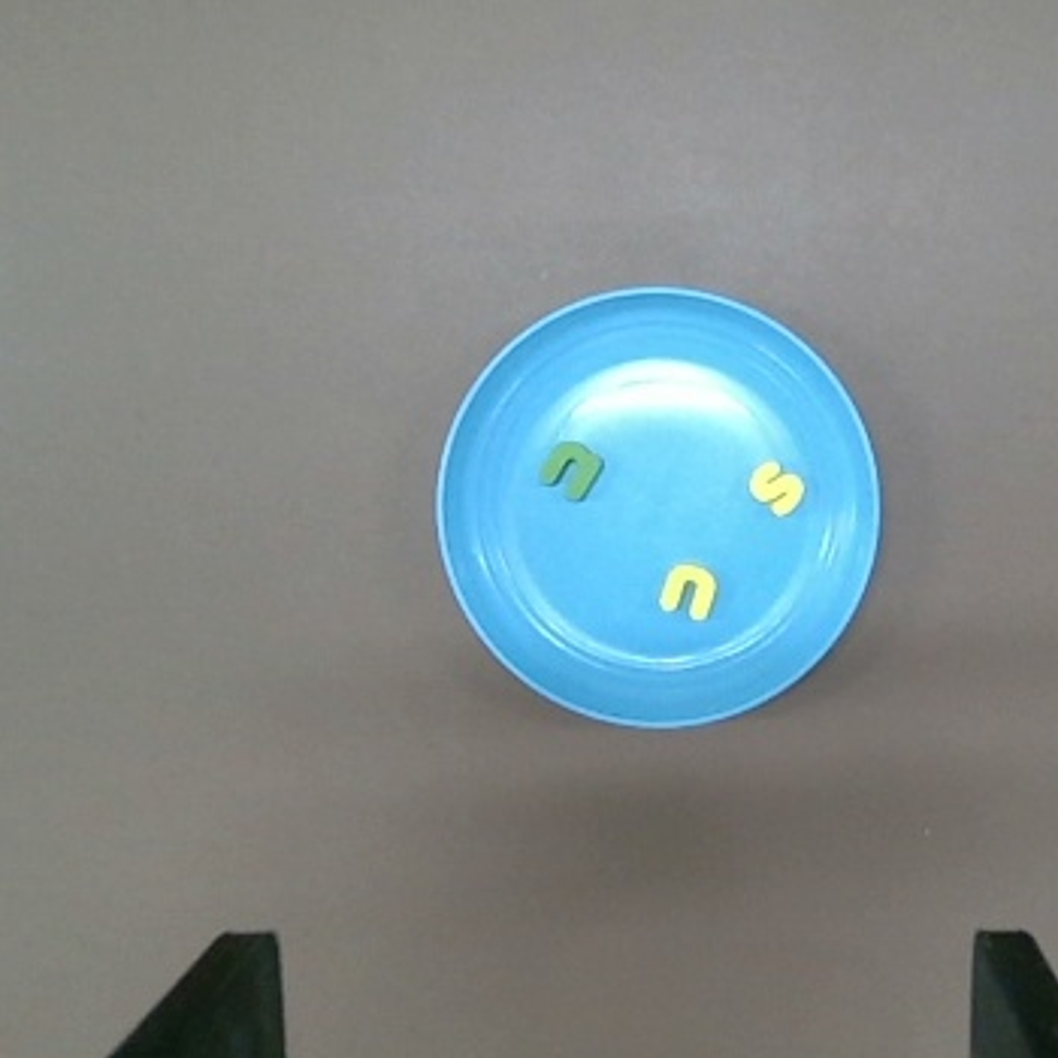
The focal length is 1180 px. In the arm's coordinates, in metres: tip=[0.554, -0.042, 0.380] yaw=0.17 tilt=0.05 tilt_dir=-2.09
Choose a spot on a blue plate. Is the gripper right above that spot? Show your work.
Blue plate: pixel (657, 470)
Going straight down, the gripper lands at: (707, 546)
Gap right in the picture ≈ -0.022 m
Gap up in the picture ≈ 0.036 m
Picture right, in the arm's axes = (cos(yaw), sin(yaw)) = (cos(0.17), sin(0.17)) = (0.986, 0.169)
Picture up, in the arm's axes = (-sin(yaw), cos(yaw)) = (-0.169, 0.986)
Move = gap right × picture right + gap up × picture up = -0.022 × (0.986, 0.169) + 0.036 × (-0.169, 0.986) = (-0.028, 0.032) m
Target = tip + move = (0.554, -0.042) + (-0.028, 0.032) = (0.526, -0.010) m
Length of the move = √((-0.028)² + 0.032²) = 0.043 m
Lined up (within 0.02 m)? 0.043 ≥ 0.02, so no
